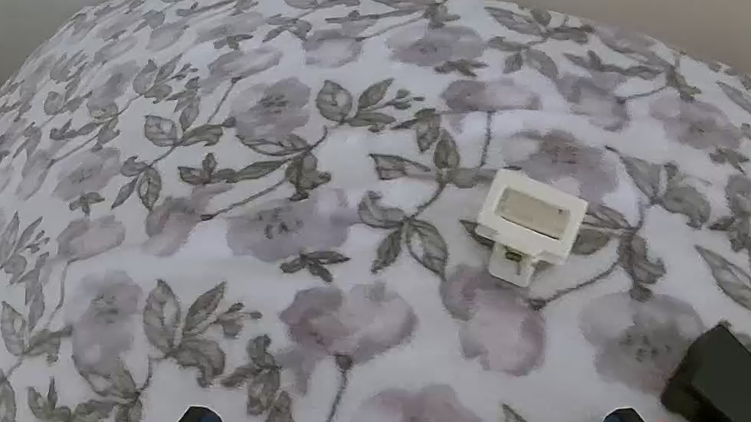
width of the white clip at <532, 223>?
approx. 50 millimeters
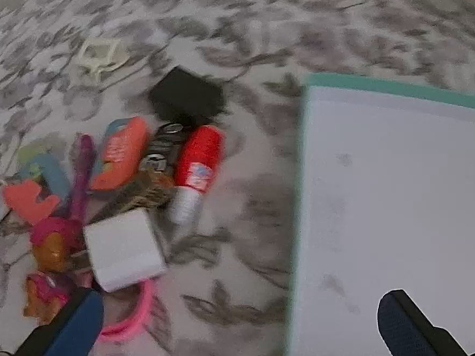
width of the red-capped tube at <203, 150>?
approx. 28 millimeters
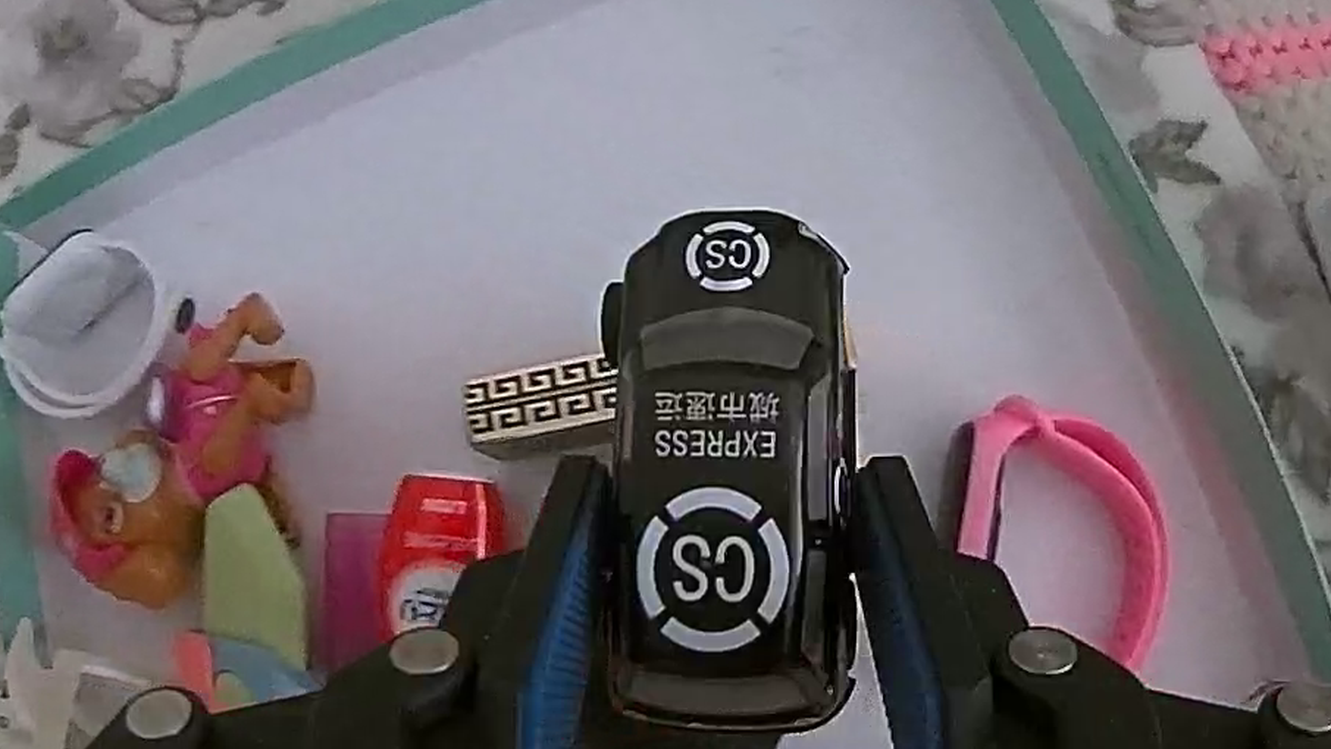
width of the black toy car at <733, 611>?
approx. 28 millimeters
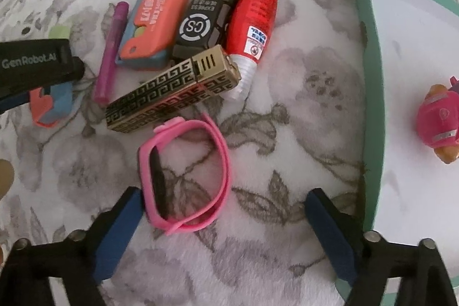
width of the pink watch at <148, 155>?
approx. 51 millimeters
